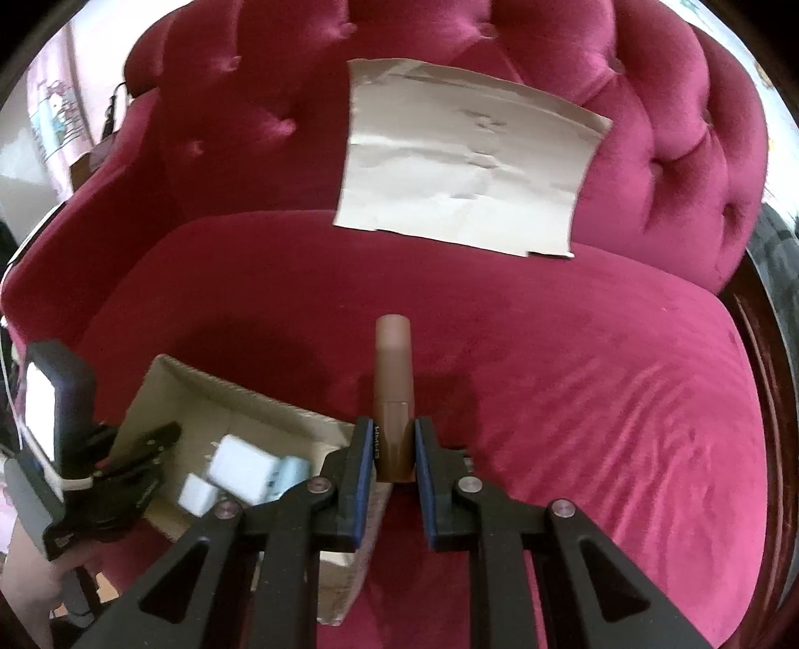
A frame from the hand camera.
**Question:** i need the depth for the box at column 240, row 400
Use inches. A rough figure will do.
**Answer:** 8 in

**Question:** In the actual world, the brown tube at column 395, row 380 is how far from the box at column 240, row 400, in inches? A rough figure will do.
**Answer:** 6 in

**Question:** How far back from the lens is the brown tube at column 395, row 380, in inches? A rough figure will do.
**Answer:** 5 in

